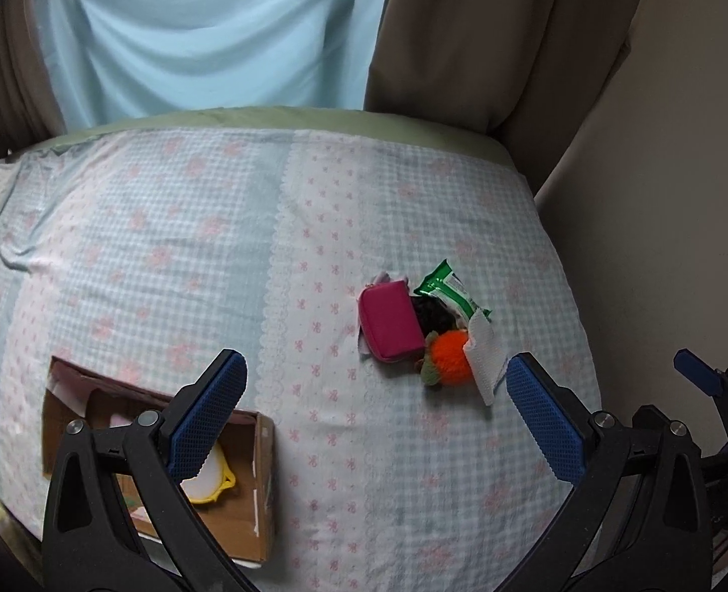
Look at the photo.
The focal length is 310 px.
Q1. What depth does the camera see the surface at column 235, row 59 at, in cm? Round it. Reply in plain English.
A1. Maybe 66 cm.

Q2. How much distance separates the camera from the surface at column 631, row 302, in cm? Round it. Reply in plain English.
A2. Depth: 48 cm.

Q3. farther from camera: the surface at column 390, row 476 or the surface at column 433, row 192? Reply in plain English.
A3. the surface at column 433, row 192

Q4. Pick the nearer of the surface at column 450, row 226 and the surface at column 436, row 343. Reply in plain English.
A4. The surface at column 436, row 343 is closest.

